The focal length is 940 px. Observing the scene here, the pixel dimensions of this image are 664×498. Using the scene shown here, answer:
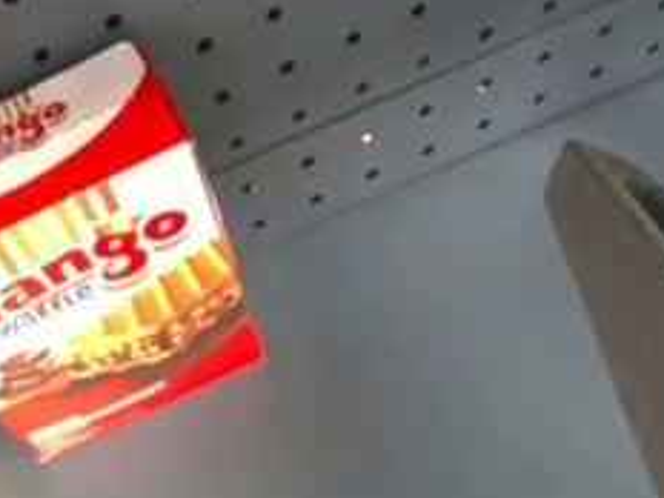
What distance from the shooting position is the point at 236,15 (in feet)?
0.979

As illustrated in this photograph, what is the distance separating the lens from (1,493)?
0.348 meters

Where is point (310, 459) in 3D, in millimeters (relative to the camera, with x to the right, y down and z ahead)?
(-9, 76, 349)

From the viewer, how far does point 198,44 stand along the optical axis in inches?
11.85

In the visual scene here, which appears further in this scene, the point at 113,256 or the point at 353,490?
the point at 353,490

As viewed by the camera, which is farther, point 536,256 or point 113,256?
point 536,256

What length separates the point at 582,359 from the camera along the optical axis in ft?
1.197

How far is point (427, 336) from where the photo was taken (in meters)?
0.373

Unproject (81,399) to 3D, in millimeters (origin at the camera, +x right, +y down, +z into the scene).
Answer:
(-91, 55, 332)

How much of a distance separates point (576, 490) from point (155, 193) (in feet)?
0.577

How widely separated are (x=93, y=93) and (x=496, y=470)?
18.9 cm

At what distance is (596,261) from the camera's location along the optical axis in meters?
0.129

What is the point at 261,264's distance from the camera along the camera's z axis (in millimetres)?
394

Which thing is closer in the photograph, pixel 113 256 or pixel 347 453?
pixel 113 256

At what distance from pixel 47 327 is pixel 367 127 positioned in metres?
0.147

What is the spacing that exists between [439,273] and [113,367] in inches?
5.36

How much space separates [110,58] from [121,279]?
2.70 inches

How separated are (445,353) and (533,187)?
0.083 meters

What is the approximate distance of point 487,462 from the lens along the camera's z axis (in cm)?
34.5

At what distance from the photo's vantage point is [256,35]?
30.9 centimetres

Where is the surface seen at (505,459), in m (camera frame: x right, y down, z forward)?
(0.056, 0.072, 0.345)
